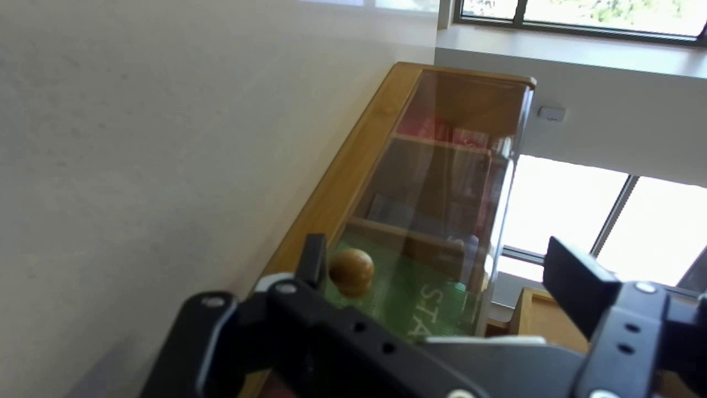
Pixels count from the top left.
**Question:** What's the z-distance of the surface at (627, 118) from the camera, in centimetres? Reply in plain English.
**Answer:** Measured from the camera, the surface at (627, 118) is 193.6 cm away.

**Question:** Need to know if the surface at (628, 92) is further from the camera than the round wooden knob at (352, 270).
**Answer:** yes

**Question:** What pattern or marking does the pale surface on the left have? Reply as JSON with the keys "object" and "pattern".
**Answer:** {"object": "pale surface", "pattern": "faint mottled speckles"}

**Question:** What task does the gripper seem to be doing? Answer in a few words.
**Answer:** Reaching for a round knob

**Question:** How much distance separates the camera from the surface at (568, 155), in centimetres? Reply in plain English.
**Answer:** The depth of the surface at (568, 155) is 216.3 cm.

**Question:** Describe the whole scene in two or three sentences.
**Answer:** A black gripper reaches toward a wood-framed piece with a shiny, see-through panel and a rounded knob. A pale, glossy surface fills the left side, and bright windows and a grey wall are visible on the right. The camera view is tilted.

